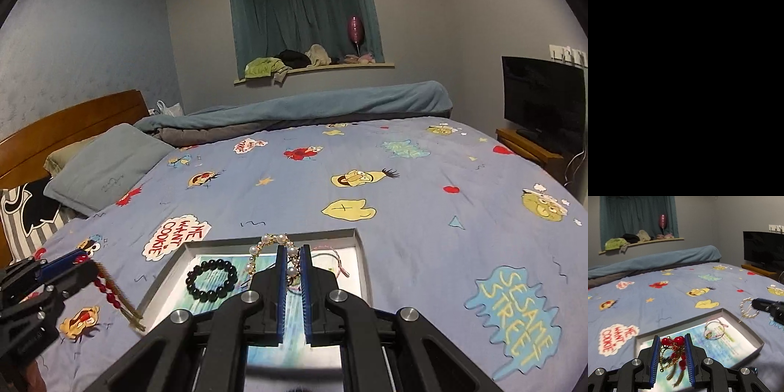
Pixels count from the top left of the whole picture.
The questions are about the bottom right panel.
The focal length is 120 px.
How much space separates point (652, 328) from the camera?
381 mm

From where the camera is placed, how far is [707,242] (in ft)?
8.215

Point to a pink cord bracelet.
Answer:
(714,330)

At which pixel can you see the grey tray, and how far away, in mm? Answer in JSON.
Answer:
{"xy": [750, 331], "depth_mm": 290}

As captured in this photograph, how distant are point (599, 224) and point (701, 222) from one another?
1994 mm

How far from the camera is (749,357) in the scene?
224 millimetres

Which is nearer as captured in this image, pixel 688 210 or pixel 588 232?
pixel 588 232

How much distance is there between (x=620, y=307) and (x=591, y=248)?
194.6 centimetres

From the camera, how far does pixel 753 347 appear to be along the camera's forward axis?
26.9 cm

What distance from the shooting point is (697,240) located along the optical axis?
2412mm

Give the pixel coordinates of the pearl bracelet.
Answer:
[747,310]

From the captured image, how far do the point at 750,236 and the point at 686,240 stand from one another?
4.254ft

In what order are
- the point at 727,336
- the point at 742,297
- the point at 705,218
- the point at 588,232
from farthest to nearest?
1. the point at 705,218
2. the point at 588,232
3. the point at 742,297
4. the point at 727,336

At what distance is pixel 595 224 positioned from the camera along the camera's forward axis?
147.9 centimetres

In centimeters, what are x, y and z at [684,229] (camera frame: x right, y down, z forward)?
(0.0, -130.6, 222.4)

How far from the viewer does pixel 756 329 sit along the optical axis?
33.0 cm

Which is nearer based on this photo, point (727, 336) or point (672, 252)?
point (727, 336)

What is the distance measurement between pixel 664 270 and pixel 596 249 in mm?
1567

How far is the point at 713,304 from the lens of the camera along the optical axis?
0.491 meters

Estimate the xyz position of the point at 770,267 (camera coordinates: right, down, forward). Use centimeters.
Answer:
(107.8, -37.4, 127.3)
